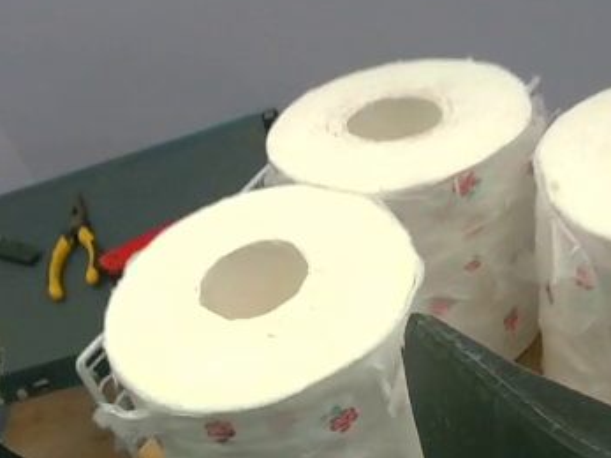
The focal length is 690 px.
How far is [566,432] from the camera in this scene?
0.277ft

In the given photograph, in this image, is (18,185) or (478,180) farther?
(18,185)

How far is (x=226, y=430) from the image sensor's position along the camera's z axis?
202 millimetres

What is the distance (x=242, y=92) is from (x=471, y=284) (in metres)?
0.561

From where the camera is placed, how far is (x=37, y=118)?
93.3cm

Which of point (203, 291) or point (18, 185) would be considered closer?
point (203, 291)

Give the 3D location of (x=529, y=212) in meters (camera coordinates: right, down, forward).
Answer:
(0.084, -0.006, 0.272)

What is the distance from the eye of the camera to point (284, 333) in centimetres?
21.1

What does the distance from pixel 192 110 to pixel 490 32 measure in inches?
14.02

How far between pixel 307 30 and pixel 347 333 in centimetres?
55.9

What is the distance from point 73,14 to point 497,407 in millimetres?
811

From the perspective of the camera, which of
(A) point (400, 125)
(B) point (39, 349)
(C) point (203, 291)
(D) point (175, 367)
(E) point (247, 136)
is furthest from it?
(E) point (247, 136)

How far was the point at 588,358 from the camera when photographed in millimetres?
250

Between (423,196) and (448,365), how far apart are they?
14.1 centimetres

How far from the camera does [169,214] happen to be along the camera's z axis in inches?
27.05

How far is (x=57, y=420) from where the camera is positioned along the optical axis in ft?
3.039

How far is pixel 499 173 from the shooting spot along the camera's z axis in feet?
0.848

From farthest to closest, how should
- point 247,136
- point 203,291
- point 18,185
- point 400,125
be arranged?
1. point 18,185
2. point 247,136
3. point 400,125
4. point 203,291

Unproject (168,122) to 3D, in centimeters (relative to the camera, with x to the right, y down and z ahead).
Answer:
(-17.3, -13.3, 85.6)

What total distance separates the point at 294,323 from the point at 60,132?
0.811 metres

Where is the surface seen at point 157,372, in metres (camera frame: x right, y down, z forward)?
(-0.046, 0.044, 0.209)

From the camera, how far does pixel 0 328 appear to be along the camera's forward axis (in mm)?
623

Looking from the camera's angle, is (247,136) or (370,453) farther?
(247,136)
